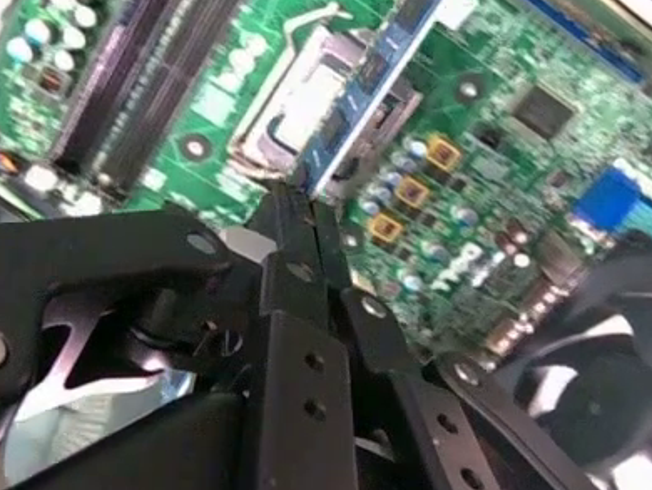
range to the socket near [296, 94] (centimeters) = 24.8
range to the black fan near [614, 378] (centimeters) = 20.8
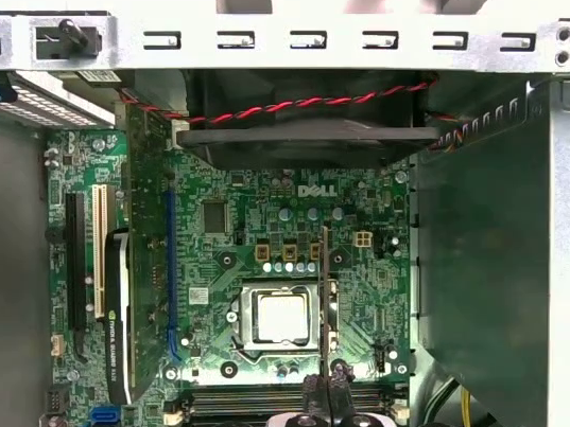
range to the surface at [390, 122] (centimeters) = 14.5
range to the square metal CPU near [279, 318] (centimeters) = 27.9
